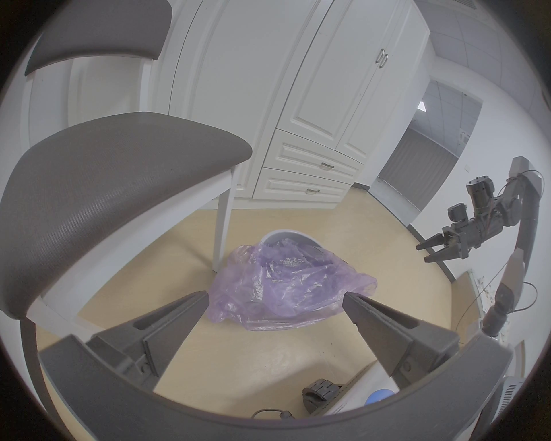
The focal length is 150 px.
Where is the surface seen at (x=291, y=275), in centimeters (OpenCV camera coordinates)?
(3.1, 10.4, 27.6)

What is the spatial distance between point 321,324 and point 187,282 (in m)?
0.499

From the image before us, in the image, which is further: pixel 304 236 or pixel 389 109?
pixel 389 109

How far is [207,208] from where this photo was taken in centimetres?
70.7

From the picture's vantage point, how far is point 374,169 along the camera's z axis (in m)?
2.056

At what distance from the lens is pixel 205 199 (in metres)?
0.223

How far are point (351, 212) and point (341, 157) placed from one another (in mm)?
700

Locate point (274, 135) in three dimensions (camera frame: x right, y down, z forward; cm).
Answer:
(-0.5, -35.3, 56.6)

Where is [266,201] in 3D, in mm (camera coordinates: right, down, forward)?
(-53, -109, 842)

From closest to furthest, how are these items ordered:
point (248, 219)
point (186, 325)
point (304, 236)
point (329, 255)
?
point (186, 325), point (329, 255), point (304, 236), point (248, 219)

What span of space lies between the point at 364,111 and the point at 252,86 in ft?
2.048

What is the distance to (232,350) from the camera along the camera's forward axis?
0.326 metres

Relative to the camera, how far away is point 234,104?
1.380ft

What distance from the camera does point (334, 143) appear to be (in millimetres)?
720

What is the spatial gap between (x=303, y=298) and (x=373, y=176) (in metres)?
2.653

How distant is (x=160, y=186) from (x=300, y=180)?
0.772 m

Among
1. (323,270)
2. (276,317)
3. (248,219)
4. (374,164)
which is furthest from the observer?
(374,164)

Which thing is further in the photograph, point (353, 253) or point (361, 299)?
point (353, 253)

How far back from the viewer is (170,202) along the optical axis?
15.4 cm

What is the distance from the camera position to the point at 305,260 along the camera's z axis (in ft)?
1.042

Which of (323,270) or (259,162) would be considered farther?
(259,162)

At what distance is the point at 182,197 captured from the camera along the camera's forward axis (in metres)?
0.173

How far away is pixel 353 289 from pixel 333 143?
2.381 feet
